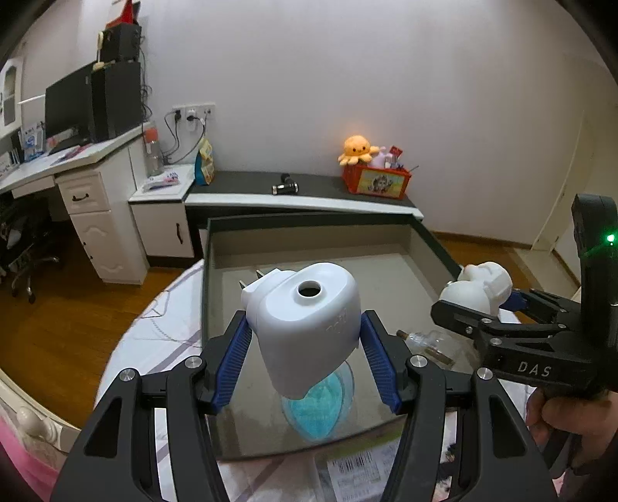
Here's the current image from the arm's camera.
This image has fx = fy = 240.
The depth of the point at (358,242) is 0.32 metres.
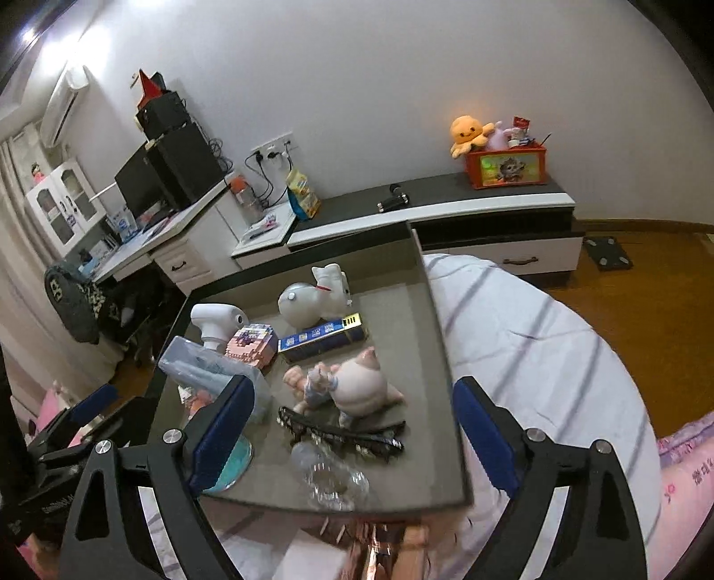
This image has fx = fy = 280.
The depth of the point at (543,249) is 0.87 metres.
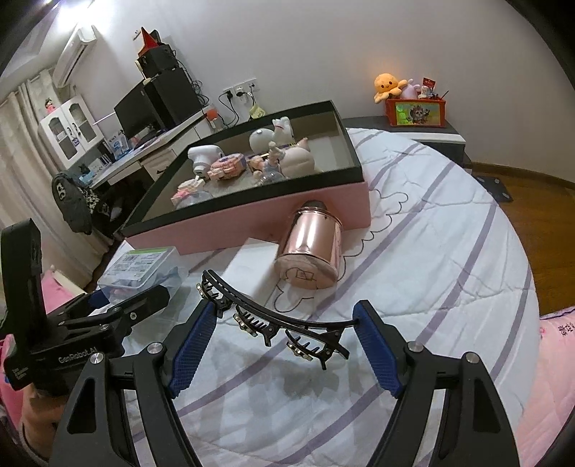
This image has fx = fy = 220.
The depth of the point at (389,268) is 0.15 metres.
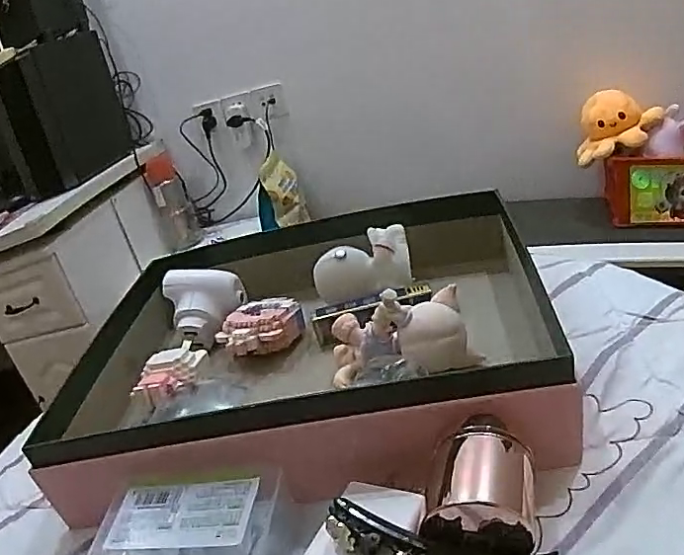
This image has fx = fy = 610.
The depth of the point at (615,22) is 1.22 metres.
